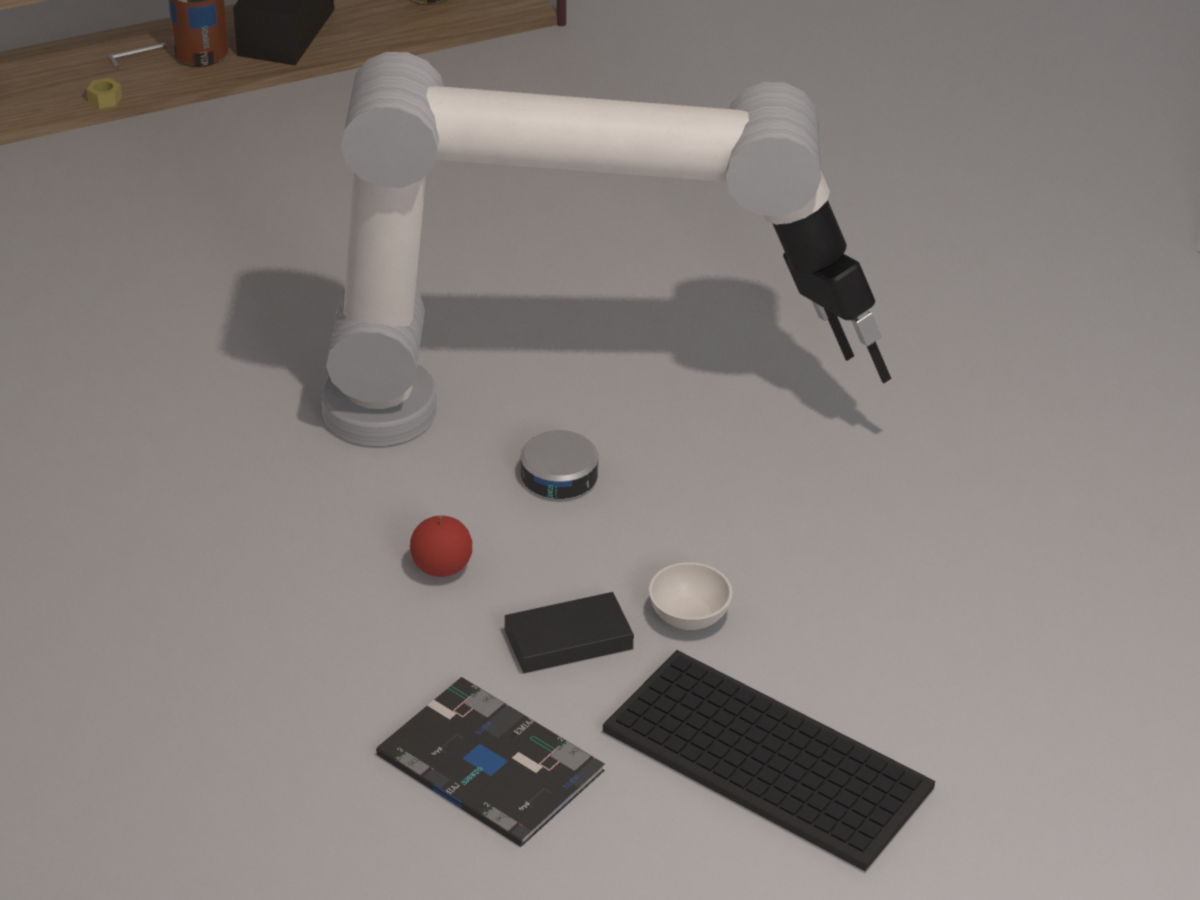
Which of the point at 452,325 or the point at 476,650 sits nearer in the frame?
the point at 476,650

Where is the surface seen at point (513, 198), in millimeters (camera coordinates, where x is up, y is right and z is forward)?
(316, -109, 3216)

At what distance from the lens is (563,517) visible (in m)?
2.76

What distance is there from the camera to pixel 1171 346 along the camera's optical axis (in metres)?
3.01

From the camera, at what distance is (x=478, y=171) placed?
10.696 ft

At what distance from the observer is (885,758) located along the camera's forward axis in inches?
97.65

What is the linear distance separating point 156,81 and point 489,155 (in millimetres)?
908

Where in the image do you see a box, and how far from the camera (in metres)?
[568, 632], 2.592 metres

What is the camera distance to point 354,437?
2835mm

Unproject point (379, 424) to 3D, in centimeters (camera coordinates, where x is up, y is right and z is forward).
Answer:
(2.8, -24.3, 282.0)

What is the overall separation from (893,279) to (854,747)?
795 mm

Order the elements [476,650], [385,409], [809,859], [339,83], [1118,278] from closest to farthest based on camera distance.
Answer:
[809,859] < [476,650] < [385,409] < [1118,278] < [339,83]

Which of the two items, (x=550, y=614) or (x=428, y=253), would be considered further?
(x=428, y=253)

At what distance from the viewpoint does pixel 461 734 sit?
8.197 ft

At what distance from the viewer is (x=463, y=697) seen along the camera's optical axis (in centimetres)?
253.7

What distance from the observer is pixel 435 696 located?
100.43 inches

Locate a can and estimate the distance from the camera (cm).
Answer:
(559, 464), 277.2 cm

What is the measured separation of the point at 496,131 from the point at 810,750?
0.70m

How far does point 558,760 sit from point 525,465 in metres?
0.41
